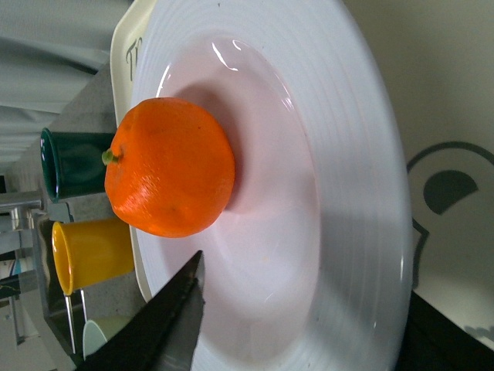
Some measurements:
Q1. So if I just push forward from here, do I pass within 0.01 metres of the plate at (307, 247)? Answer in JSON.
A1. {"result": false}

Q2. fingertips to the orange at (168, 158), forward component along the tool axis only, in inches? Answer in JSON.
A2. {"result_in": 2.2}

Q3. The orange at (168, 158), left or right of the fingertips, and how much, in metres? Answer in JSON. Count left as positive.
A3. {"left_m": 0.045}

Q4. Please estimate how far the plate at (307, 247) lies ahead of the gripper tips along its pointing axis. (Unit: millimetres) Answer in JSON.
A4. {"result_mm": 34}

